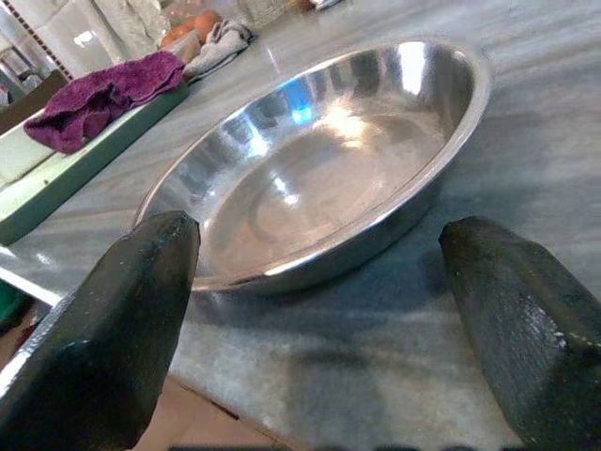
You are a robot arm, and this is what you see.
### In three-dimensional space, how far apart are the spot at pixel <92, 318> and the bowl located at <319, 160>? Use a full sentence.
The real-world distance between the spot at pixel <92, 318> and the bowl located at <319, 160> is approximately 5.4 inches.

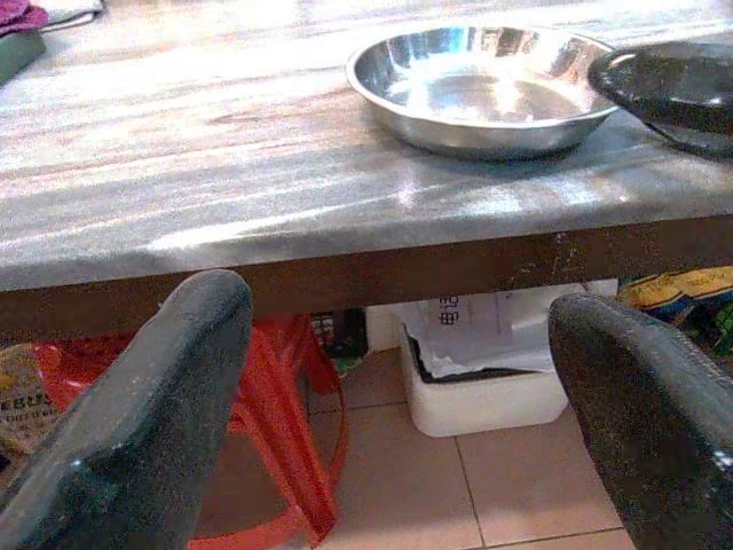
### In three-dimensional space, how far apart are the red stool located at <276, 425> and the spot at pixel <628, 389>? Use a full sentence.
The real-world distance between the red stool located at <276, 425> and the spot at pixel <628, 389> is approximately 20.5 inches.

